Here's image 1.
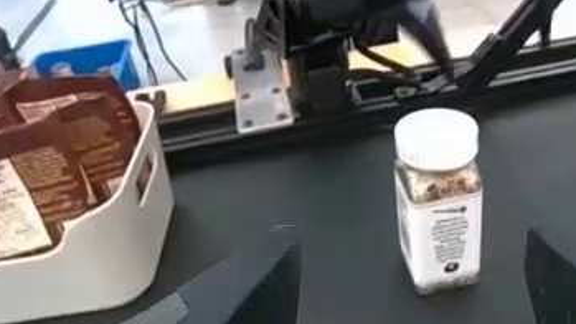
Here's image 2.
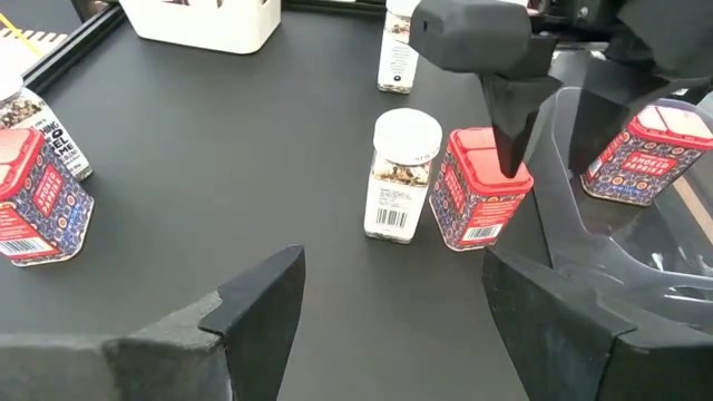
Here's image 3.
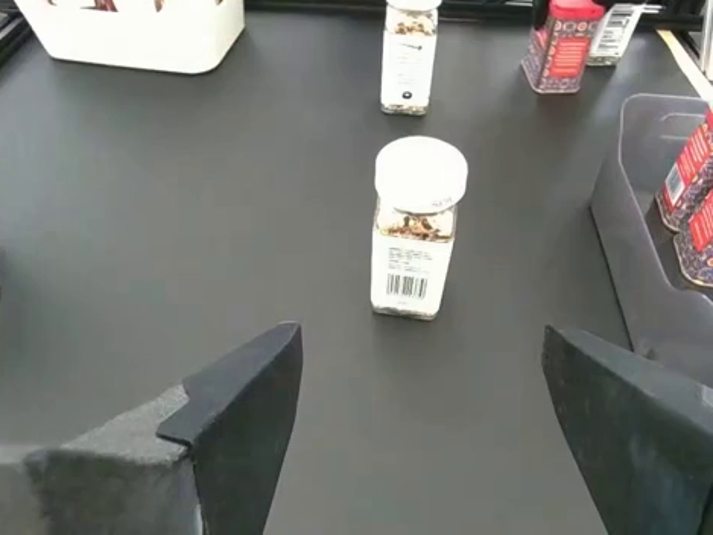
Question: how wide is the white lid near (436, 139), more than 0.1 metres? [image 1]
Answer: No.

